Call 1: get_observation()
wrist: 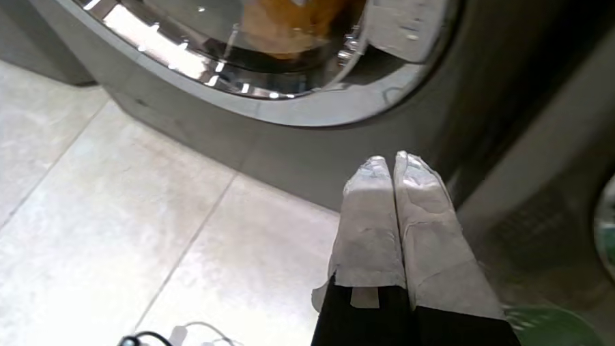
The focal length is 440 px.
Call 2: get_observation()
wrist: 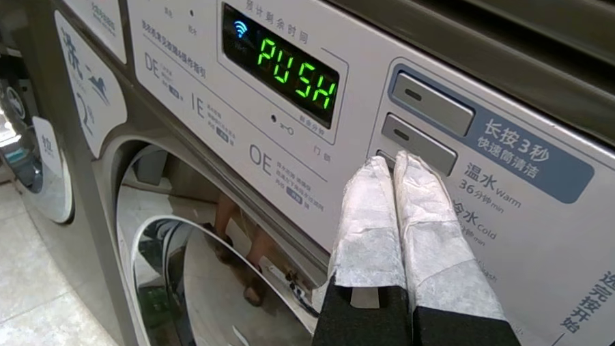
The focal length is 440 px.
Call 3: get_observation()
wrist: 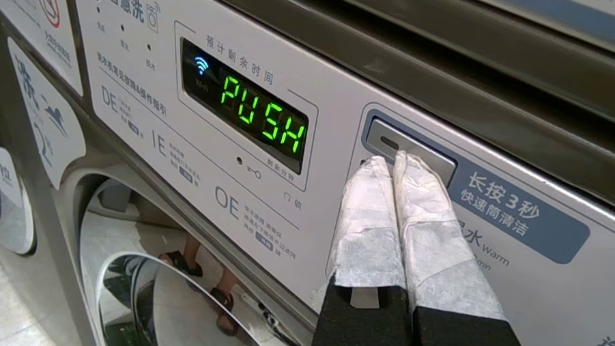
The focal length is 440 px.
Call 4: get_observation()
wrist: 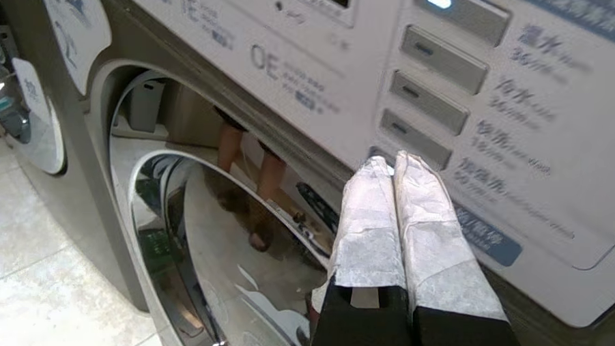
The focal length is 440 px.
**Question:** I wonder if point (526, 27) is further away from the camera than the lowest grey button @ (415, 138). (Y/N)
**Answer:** N

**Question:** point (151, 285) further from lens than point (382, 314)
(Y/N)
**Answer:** Y

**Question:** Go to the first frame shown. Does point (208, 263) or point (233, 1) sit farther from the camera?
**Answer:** point (208, 263)

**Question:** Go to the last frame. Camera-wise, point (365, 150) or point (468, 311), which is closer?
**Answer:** point (468, 311)

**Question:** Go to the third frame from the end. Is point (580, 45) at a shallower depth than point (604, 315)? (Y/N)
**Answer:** Y

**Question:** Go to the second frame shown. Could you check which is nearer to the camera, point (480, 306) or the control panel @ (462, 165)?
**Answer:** point (480, 306)

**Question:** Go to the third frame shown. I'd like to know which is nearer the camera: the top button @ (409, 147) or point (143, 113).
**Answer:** top button @ (409, 147)

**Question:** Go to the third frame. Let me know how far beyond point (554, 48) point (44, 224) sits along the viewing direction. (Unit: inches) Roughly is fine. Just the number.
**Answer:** 25

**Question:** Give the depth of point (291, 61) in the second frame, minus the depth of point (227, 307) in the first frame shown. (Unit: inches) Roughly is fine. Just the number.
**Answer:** -30

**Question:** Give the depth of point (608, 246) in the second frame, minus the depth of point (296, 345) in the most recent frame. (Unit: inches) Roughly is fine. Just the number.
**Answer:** -12

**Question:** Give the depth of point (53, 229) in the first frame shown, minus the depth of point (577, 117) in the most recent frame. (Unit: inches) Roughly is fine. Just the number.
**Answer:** 36

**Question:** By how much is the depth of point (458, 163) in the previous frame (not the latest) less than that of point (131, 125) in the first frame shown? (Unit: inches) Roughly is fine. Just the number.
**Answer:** 39

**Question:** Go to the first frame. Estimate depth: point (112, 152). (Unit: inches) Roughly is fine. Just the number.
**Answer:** 43

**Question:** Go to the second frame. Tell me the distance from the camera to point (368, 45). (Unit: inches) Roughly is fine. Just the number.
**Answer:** 6

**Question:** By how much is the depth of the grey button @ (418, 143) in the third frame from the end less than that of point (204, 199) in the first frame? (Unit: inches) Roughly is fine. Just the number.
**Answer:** 35

